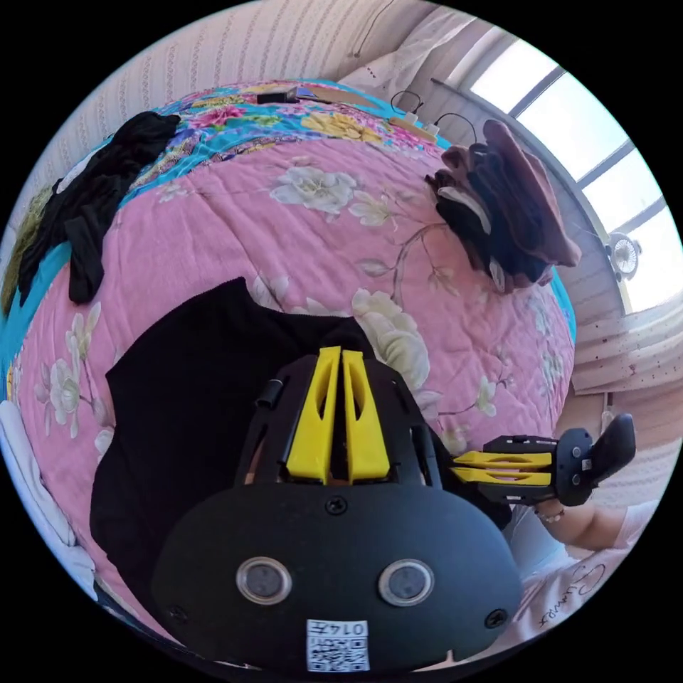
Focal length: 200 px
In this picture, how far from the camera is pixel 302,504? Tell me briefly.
That's 4.5 cm.
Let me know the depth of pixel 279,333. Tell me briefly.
Roughly 18.2 cm.
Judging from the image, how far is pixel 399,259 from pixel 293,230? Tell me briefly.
Looks like 14.2 cm.
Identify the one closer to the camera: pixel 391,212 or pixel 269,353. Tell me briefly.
Should be pixel 269,353.
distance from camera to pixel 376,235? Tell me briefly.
It's roughly 24.4 cm from the lens.
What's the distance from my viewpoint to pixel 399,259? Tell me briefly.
Estimated at 24.8 cm.
